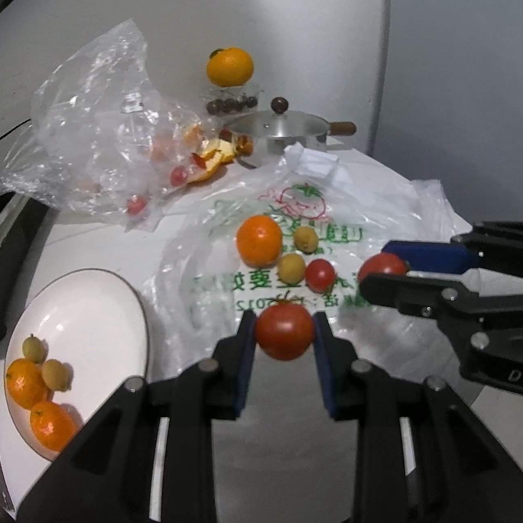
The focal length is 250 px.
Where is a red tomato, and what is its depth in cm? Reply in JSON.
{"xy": [284, 335], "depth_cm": 10.5}
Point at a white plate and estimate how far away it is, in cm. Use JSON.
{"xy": [93, 303], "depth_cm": 17.8}
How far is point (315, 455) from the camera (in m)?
0.118
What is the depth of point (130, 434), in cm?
4.3
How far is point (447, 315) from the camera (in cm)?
8.4
